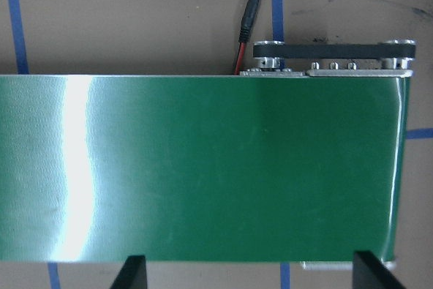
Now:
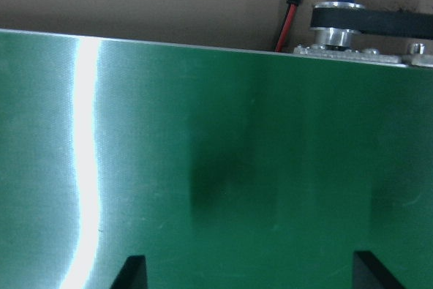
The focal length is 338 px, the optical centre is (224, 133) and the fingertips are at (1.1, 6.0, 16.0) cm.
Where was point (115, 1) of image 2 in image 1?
[122, 49]
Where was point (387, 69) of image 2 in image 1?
[296, 80]
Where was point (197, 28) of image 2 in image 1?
[180, 62]
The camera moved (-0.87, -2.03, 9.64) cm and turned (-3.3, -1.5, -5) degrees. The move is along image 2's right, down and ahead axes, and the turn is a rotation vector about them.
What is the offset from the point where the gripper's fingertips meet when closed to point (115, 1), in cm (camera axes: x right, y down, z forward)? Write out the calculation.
Same point in image 1: (122, 49)
Lens distortion: small
With the camera's turn undone = (122, 49) rotated by (3.3, 1.5, 5) degrees = (139, 20)
Disparity in x = 139 - 115 = 24 px
Pixels from centre = 139 - 224 = -85 px
Depth = (focal length × move right - pixels from centre × move ahead) / disparity = (338 × (-0.87) - (-85) × 9.64) / 24 = (-294.06 - (-819.4)) / 24 = 525.34 / 24 = 21.9 cm
Right of the camera = (x - centre x) × depth / focal length = (115 - 224) × 21.9 / 338 = -7.1 cm
Down from the camera = (y - centre y) × depth / focal length = (1 - 133) × 21.9 / 338 = -8.6 cm
Offset = (right, down, depth) - fingertips = (-7.1, -8.6, 21.9) - (1.1, 6.0, 16.0) = (-8.2, -14.6, 5.9) cm
Is that point where the fingertips would close? no
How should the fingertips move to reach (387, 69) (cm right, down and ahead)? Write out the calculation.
Same point in image 1: (296, 80)
Lens distortion: small
With the camera's turn undone = (296, 80) rotated by (3.3, 1.5, 5) degrees = (311, 66)
Disparity in x = 311 - 387 = -76 px
Pixels from centre = 311 - 224 = 87 px
Depth = (focal length × move right - pixels from centre × move ahead) / disparity = (338 × (-0.87) - 87 × 9.64) / (-76) = (-294.06 - 838.68) / (-76) = -1132.74 / (-76) = 14.9 cm
Right of the camera = (x - centre x) × depth / focal length = (387 - 224) × 14.9 / 338 = 7.2 cm
Down from the camera = (y - centre y) × depth / focal length = (69 - 133) × 14.9 / 338 = -2.8 cm
Offset = (right, down, depth) - fingertips = (7.2, -2.8, 14.9) - (1.1, 6.0, 16.0) = (6.1, -8.8, -1.1) cm
Is that point where the fingertips would close? no
